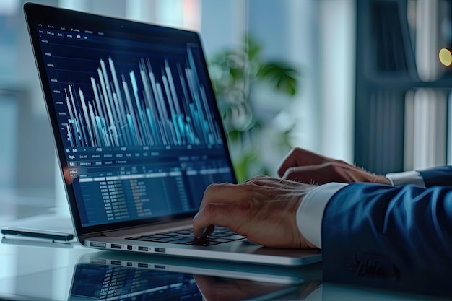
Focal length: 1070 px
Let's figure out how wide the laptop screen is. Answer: about 0.270 meters
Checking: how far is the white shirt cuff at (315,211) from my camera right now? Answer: about 0.968 meters
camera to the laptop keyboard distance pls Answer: about 1.086 meters
